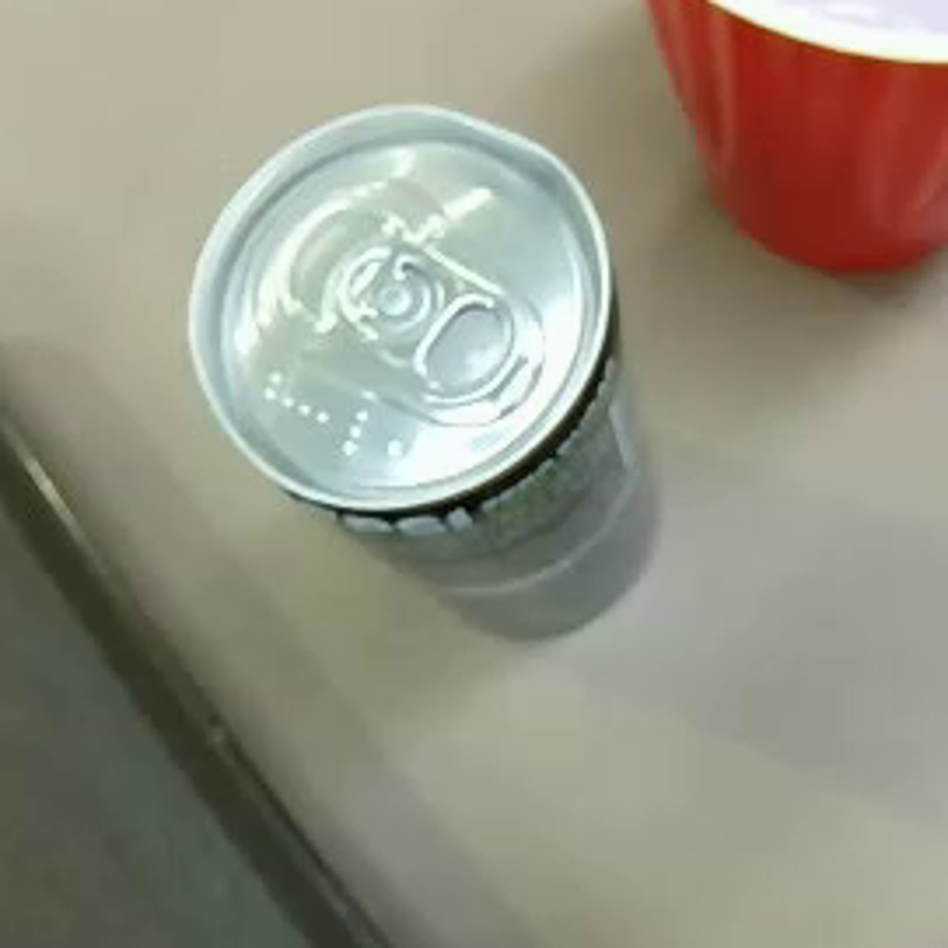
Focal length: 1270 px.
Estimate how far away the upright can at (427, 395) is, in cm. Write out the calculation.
Actual size ~ 4.9 cm
Opposite edges: (340, 526), (576, 175)
Apparent size = sqrt((576 - 340)**2 + (526 - 175)**2) = 423 px
Depth = focal length * actual size / apparent size = 1270 * 4.9 / 423 = 14.7 cm
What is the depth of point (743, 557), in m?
0.244
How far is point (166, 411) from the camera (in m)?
0.271
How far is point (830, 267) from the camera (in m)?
0.248
